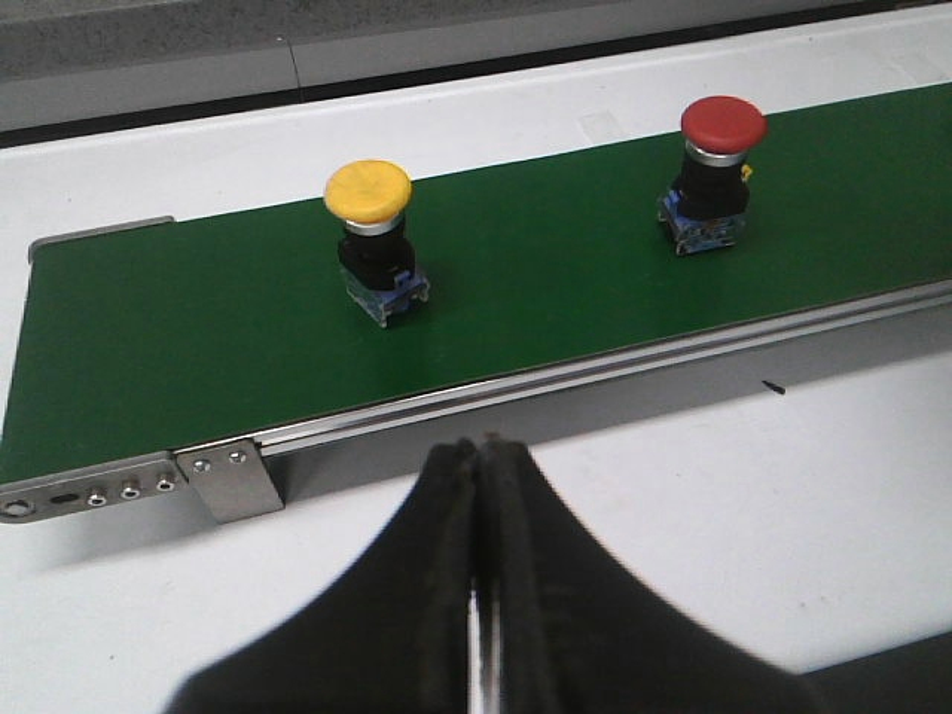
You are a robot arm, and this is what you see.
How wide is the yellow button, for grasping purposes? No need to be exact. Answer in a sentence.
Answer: The physical width of the yellow button comes out to 4cm.
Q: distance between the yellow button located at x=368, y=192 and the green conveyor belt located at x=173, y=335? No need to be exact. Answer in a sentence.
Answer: Measured point to point, the yellow button located at x=368, y=192 and the green conveyor belt located at x=173, y=335 are 13cm apart.
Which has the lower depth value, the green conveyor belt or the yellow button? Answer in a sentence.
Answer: Of the green conveyor belt and the yellow button, nearest the camera position is the yellow button.
